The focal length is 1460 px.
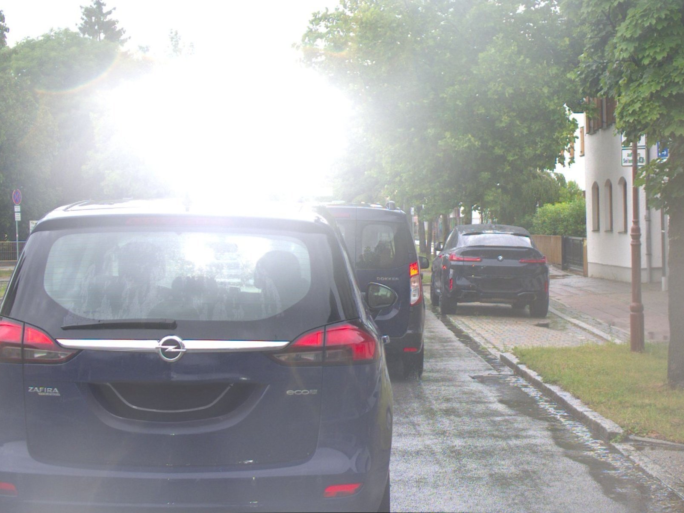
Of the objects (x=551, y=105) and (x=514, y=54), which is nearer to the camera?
(x=514, y=54)

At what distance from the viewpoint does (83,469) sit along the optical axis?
5.66m

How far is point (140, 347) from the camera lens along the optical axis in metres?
5.75

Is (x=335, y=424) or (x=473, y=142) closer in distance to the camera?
(x=335, y=424)

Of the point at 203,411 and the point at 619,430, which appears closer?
the point at 203,411

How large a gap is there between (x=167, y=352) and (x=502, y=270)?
2014 cm

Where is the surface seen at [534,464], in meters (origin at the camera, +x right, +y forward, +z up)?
(1.27, 9.68, -1.36)

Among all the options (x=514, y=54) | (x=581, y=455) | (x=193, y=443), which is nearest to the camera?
(x=193, y=443)

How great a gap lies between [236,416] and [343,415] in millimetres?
426

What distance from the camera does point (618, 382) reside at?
13.3 m

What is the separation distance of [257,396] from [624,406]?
6677 millimetres

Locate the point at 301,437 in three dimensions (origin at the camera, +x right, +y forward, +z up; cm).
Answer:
(-16, 574, -70)

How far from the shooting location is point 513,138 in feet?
123

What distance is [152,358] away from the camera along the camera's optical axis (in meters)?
5.76

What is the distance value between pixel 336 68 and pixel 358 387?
34235 millimetres

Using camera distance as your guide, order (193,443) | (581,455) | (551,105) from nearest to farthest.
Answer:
(193,443) → (581,455) → (551,105)

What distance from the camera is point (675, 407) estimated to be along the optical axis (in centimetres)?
1170

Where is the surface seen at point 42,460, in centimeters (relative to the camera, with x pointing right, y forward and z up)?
(-117, 576, -79)

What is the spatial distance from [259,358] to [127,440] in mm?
600

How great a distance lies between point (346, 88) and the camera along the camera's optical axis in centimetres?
3901

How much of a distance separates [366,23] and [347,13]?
1.46 m

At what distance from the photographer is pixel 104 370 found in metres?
5.71

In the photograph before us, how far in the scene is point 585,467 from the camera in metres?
9.50
